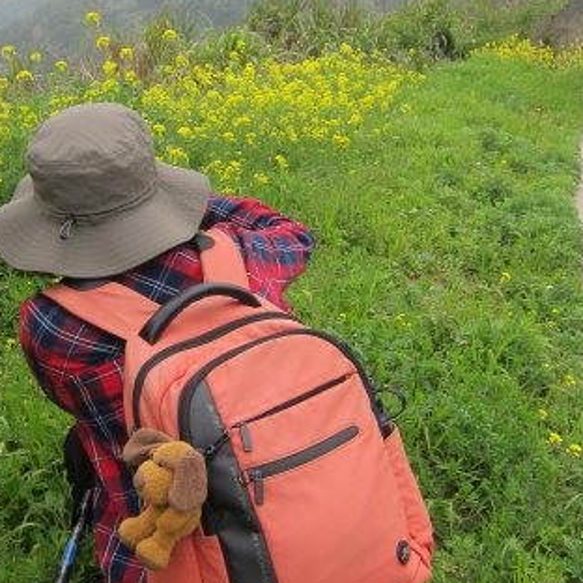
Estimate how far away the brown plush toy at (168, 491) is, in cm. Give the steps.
Edge pixels: (162, 433), (154, 569)
True size ≈ 22.3 cm
Size in the image = √((162 - 154)² + (569 - 433)²) = 136 px
Focal length ≈ 720 px
Depth = focal length × true size / size in the image = 720 × 22.3 / 136 = 118.1 cm
